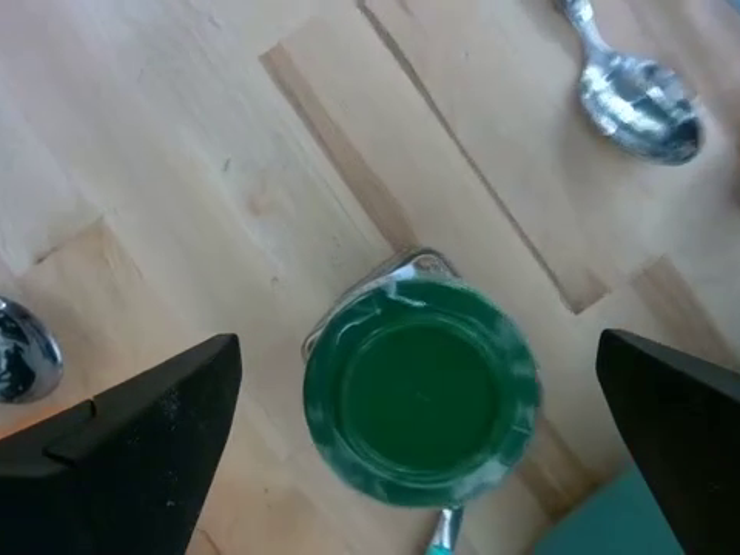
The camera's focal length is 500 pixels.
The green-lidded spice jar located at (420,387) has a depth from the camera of 9.3 centimeters.
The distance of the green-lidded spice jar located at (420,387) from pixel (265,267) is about 12.2 centimeters.
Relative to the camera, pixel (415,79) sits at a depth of 19.3 centimeters.
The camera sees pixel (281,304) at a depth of 20.2 centimeters.
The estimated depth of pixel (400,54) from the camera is 19.3 centimeters.
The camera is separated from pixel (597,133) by 19.2 centimeters.
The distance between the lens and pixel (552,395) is 20.0 centimeters.
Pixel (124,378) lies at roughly 20.7 centimeters from the camera.
